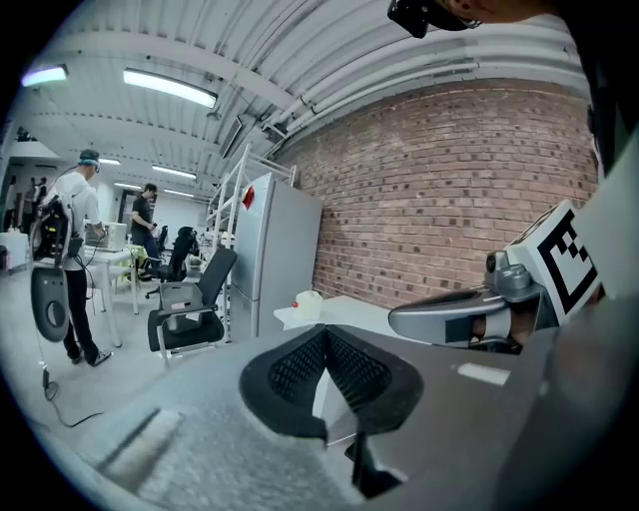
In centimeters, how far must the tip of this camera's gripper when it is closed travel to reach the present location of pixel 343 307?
80.9

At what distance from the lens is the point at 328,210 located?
1.300 m

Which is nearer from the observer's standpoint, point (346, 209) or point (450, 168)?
point (450, 168)

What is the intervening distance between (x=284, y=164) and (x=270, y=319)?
1.995 metres

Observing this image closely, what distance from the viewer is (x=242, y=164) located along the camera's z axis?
46.79 inches

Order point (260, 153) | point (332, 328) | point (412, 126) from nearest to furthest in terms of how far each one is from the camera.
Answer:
point (332, 328)
point (412, 126)
point (260, 153)

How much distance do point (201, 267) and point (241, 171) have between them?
2931 mm

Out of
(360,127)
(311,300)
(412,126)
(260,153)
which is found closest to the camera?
(311,300)

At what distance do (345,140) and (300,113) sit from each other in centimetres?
72.6

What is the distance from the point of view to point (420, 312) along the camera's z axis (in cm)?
10.8

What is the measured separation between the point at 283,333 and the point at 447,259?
3.063 feet

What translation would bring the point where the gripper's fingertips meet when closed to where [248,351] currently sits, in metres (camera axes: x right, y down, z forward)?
(-0.044, -0.005, -0.049)

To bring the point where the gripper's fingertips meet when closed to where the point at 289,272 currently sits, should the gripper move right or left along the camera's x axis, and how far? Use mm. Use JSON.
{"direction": "left", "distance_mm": 245}

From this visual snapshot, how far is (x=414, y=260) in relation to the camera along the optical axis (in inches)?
31.91

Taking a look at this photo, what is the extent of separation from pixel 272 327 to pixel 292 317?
0.503 metres

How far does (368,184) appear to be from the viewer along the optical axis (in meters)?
1.052

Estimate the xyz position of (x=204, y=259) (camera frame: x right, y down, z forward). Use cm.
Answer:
(-288.8, 20.1, 316.9)

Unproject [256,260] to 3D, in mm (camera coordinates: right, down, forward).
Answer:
(-398, 56, 874)

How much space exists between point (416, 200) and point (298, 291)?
1.067m

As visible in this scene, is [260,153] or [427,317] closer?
[427,317]

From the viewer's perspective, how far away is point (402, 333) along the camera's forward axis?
118mm

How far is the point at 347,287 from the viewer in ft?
3.643

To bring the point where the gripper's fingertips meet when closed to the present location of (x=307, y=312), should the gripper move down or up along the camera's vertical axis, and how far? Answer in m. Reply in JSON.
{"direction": "down", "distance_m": 0.217}

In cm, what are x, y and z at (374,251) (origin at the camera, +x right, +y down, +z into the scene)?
(36.4, -0.6, 99.0)

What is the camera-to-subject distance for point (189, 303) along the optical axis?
0.711 meters

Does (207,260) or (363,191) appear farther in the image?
(207,260)

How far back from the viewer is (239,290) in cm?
104.5
